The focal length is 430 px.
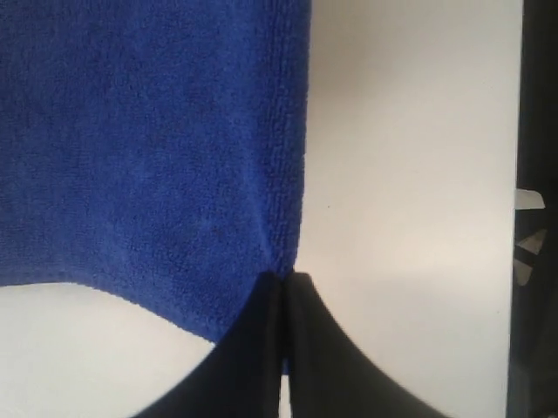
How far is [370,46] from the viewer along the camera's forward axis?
0.214 meters

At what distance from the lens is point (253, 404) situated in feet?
0.202

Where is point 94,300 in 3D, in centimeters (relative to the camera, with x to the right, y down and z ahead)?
(-8.9, 5.4, 21.1)

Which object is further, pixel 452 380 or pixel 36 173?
pixel 452 380

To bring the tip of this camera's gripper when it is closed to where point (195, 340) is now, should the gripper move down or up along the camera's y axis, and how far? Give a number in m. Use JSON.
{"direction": "down", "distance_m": 0.047}

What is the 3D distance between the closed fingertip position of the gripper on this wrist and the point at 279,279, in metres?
0.013

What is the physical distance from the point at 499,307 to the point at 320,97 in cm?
16.3

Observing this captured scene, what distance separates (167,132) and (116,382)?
131 millimetres

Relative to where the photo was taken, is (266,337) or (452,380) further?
(452,380)

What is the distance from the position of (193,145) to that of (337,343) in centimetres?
12.2

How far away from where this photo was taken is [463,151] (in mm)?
232

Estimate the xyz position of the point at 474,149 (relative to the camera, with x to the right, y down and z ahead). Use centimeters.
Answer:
(10.6, -2.2, 23.3)

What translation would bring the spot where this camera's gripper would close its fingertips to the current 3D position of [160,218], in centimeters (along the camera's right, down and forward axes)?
(-5.2, -1.9, 6.8)

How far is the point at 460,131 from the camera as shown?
0.754ft

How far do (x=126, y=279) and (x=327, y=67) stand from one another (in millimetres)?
138

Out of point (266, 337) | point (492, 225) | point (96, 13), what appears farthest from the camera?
point (492, 225)

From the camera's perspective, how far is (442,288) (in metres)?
0.245

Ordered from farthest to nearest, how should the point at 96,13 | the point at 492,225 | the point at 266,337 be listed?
the point at 492,225 > the point at 96,13 > the point at 266,337

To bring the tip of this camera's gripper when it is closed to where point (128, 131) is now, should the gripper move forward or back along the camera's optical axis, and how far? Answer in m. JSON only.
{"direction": "forward", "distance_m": 0.072}

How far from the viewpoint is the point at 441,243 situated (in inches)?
9.44

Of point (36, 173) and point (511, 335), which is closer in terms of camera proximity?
point (36, 173)

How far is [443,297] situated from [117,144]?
193 millimetres

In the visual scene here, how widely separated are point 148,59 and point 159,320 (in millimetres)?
127

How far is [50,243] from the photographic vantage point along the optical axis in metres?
0.199

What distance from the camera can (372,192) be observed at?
0.229 metres

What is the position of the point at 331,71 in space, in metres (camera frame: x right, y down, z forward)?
(0.027, -0.058, 0.213)

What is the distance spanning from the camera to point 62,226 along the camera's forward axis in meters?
0.199
